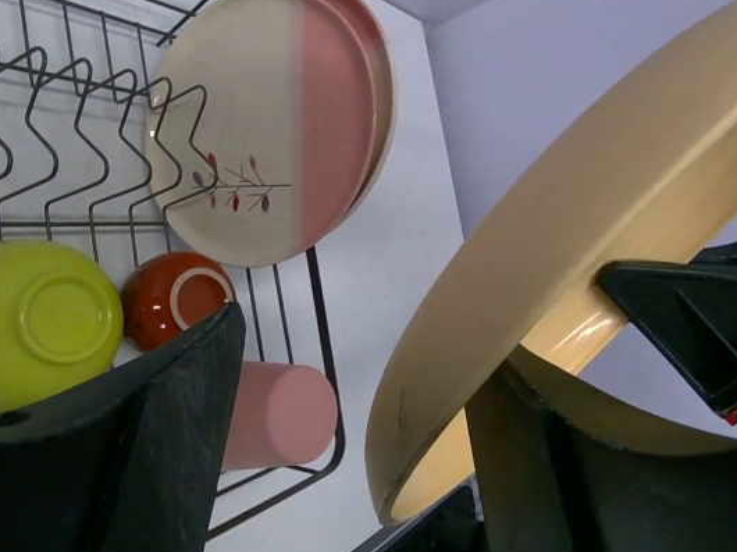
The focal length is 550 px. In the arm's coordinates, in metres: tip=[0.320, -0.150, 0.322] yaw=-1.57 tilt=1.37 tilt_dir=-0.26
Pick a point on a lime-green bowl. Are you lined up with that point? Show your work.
Lime-green bowl: pixel (28, 309)
Where the gripper would land if lowered straight down: (12, 379)
Offset right in the picture ≈ -0.004 m
Offset up in the picture ≈ 0.036 m
Picture right, in the arm's axes = (cos(yaw), sin(yaw)) = (cos(-1.57), sin(-1.57)) = (0.001, -1.000)
Picture up, in the arm's axes = (-sin(yaw), cos(yaw)) = (1.000, 0.001)
Move = offset right · picture right + offset up · picture up = -0.004 · (0.001, -1.000) + 0.036 · (1.000, 0.001) = (0.036, 0.004) m
New position = tip + move = (0.320, -0.150) + (0.036, 0.004) = (0.356, -0.146) m
Length of the move = √(0.036² + 0.004²) = 0.036 m
Lined up (within 0.02 m)? 0.036 ≥ 0.02, so no
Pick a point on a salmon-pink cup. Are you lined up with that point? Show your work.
Salmon-pink cup: pixel (284, 417)
Where the gripper would land if lowered straight down: (12, 379)
Offset right in the picture ≈ 0.126 m
Offset up in the picture ≈ -0.014 m
Picture right, in the arm's axes = (cos(yaw), sin(yaw)) = (cos(-1.57), sin(-1.57)) = (0.001, -1.000)
Picture up, in the arm's axes = (-sin(yaw), cos(yaw)) = (1.000, 0.001)
Move = offset right · picture right + offset up · picture up = 0.126 · (0.001, -1.000) + (-0.014) · (1.000, 0.001) = (-0.014, -0.126) m
New position = tip + move = (0.320, -0.150) + (-0.014, -0.126) = (0.306, -0.276) m
Length of the move = √((-0.014)² + (-0.126)²) = 0.127 m
Lined up (within 0.02 m)? 0.127 ≥ 0.02, so no
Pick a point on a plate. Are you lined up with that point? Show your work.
Plate: pixel (276, 159)
Where the gripper would land if lowered straight down: (12, 379)
Offset right in the picture ≈ 0.120 m
Offset up in the picture ≈ 0.170 m
Picture right, in the arm's axes = (cos(yaw), sin(yaw)) = (cos(-1.57), sin(-1.57)) = (0.001, -1.000)
Picture up, in the arm's axes = (-sin(yaw), cos(yaw)) = (1.000, 0.001)
Move = offset right · picture right + offset up · picture up = 0.120 · (0.001, -1.000) + 0.170 · (1.000, 0.001) = (0.170, -0.120) m
New position = tip + move = (0.320, -0.150) + (0.170, -0.120) = (0.490, -0.270) m
Length of the move = √(0.170² + (-0.120)²) = 0.208 m
Lined up (within 0.02 m)? 0.208 ≥ 0.02, so no
